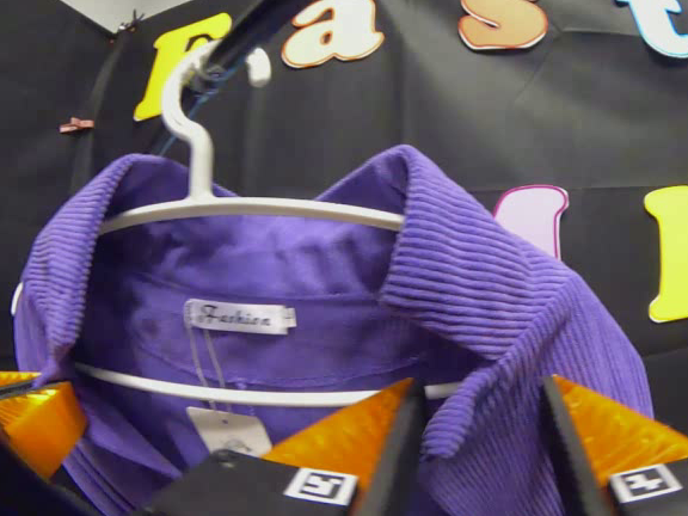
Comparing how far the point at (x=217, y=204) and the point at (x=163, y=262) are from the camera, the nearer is the point at (x=217, y=204).
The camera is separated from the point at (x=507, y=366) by 4.7 inches.
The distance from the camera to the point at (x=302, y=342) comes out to 6.9 inches.
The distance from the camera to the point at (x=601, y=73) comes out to 20.6 inches.
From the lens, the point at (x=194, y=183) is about 6.4 inches away.
